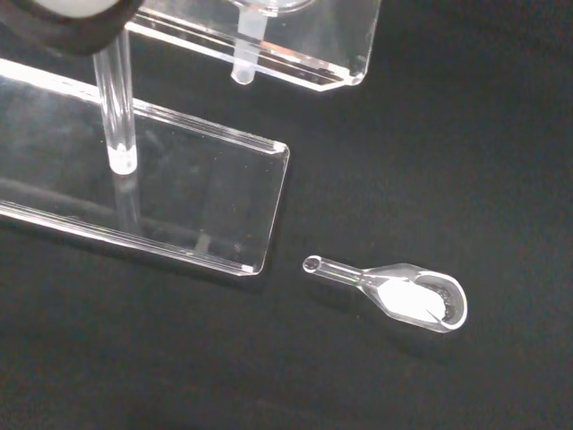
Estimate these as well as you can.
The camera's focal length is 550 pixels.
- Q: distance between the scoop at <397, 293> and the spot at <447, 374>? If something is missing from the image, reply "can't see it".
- Around 57 millimetres
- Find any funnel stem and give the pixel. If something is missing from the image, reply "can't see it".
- <243, 55>
